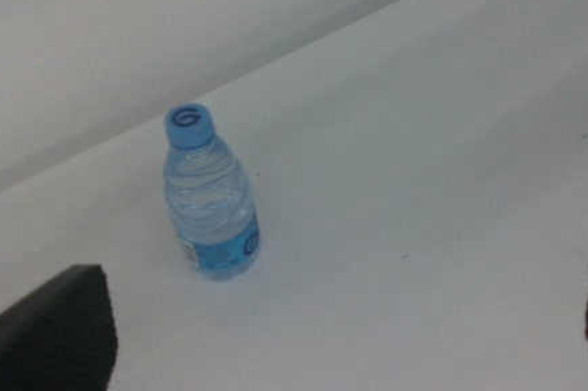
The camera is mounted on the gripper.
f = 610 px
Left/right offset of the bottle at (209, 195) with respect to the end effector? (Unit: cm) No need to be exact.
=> Approximately 8 cm left.
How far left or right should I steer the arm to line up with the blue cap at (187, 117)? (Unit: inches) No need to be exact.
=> Just about 4 in left.
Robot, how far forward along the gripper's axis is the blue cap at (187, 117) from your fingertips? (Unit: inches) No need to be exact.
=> About 11 in.
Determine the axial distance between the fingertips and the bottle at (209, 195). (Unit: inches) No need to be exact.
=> Around 11 in forward.
